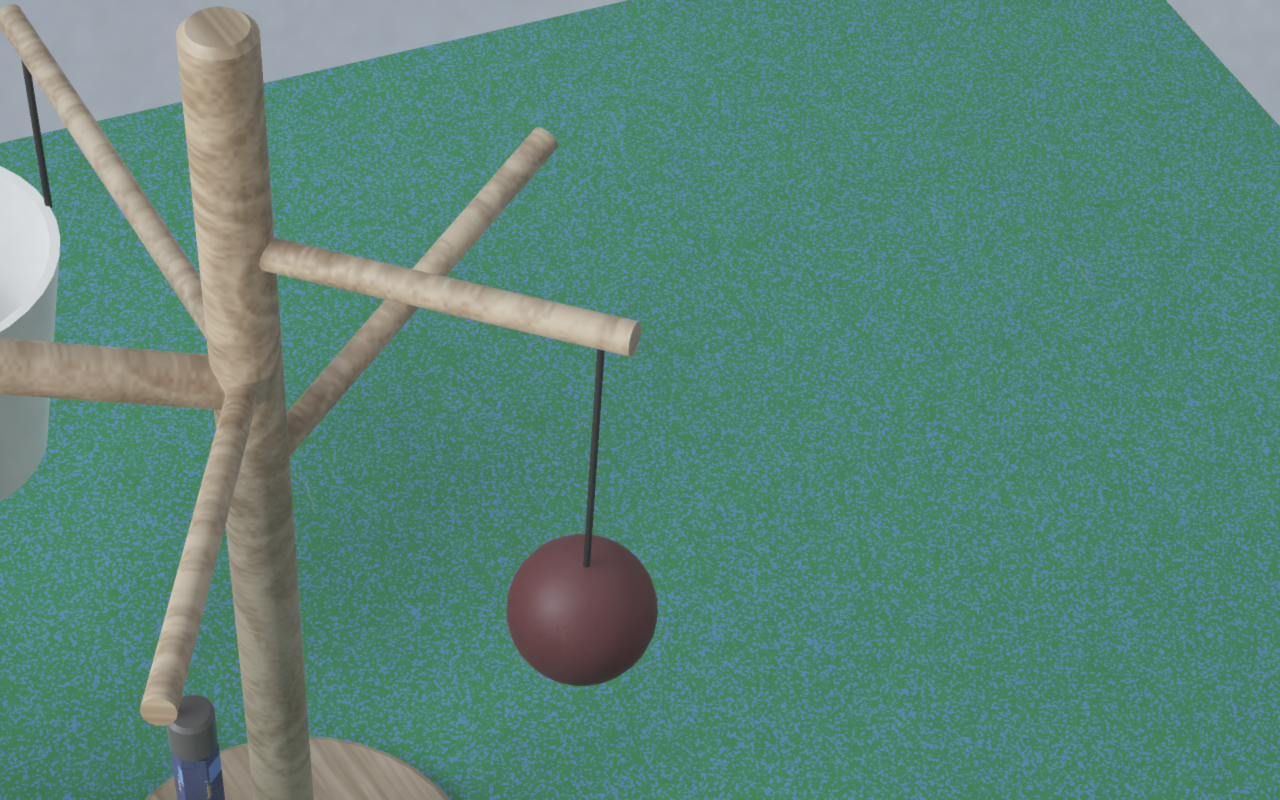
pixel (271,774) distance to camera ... 739mm
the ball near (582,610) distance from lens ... 625mm
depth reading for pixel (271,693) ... 709mm
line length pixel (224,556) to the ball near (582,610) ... 324mm
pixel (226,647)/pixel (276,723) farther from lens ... Pixel (226,647)
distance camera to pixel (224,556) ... 917mm
